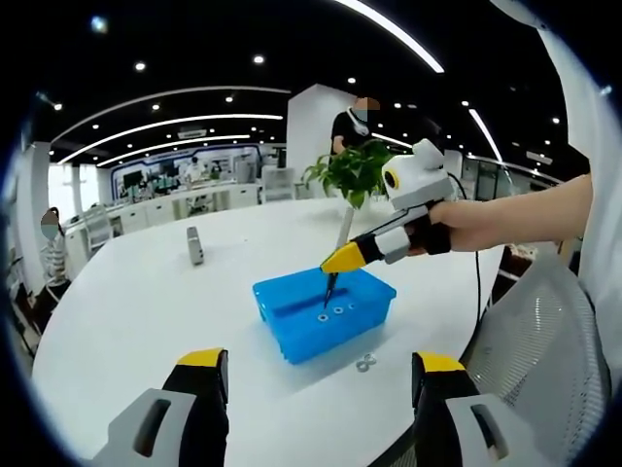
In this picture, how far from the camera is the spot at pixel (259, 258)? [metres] The camera is 0.481 m from the spot at pixel (259, 258).
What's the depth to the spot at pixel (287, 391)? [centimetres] 17.9 cm or so.
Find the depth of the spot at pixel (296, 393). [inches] Approximately 7.0 in.
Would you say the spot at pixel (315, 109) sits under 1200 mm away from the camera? No
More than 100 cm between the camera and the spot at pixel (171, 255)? No
